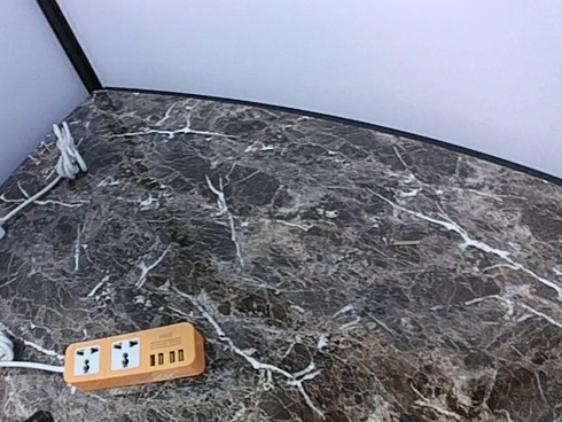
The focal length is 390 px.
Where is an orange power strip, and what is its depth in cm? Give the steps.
Pixel: (159, 354)
Edge pixels: (130, 334), (138, 383)
Apparent size = sqrt((138 - 130)^2 + (383 - 334)^2) = 50 px
Physical size: about 5.3 cm
Distance = focal length * physical size / apparent size = 390 * 5.3 / 50 = 41.3 cm
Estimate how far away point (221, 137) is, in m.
0.611
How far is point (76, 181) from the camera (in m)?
0.653
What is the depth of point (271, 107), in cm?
63.4
